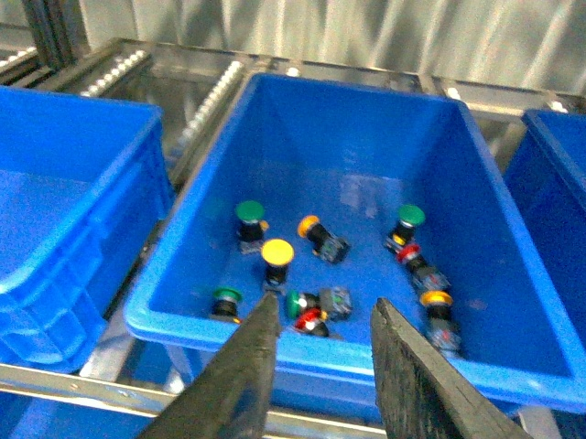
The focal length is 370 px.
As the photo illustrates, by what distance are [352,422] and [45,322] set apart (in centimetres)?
30.9

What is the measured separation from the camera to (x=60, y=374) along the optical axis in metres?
0.369

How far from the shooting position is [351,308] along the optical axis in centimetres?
46.0

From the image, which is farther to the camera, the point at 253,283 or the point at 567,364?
the point at 253,283

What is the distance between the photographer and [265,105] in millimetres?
637

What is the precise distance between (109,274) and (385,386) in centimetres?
40.7

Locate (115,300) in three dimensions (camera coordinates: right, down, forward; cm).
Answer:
(-21.3, 9.1, 43.8)

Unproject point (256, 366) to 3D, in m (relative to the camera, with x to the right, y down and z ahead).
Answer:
(-0.007, 0.028, 0.071)

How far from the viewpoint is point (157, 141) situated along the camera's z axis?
49.8 centimetres

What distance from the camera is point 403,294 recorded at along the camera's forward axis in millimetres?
494

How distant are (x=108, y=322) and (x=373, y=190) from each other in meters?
0.474

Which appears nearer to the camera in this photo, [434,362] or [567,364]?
[434,362]

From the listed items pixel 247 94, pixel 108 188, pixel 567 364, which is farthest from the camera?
pixel 247 94

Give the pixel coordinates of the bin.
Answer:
(366,137)

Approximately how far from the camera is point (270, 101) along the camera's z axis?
638mm

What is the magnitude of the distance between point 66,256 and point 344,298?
12.15 inches

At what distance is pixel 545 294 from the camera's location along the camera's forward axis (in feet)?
1.021

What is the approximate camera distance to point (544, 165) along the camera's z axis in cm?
53.8
